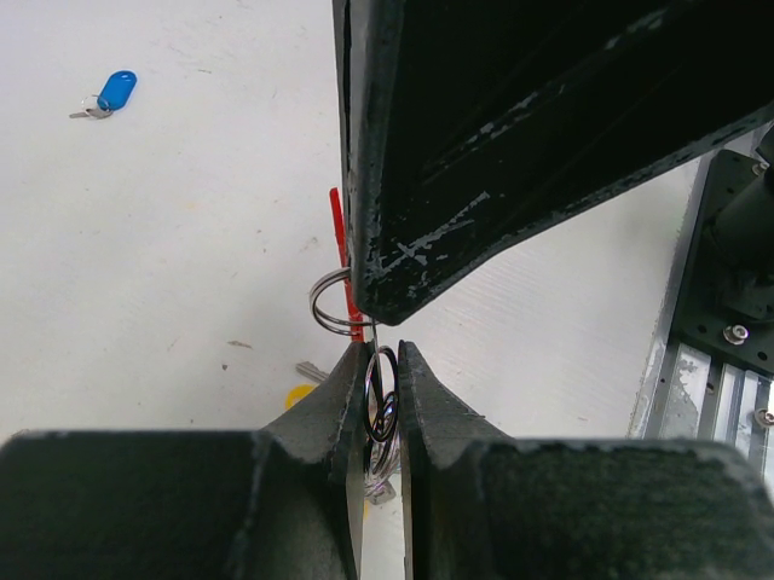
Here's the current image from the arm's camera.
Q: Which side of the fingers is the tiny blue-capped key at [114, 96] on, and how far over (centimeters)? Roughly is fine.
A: 23 cm to the left.
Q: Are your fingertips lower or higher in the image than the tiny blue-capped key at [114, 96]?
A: Lower.
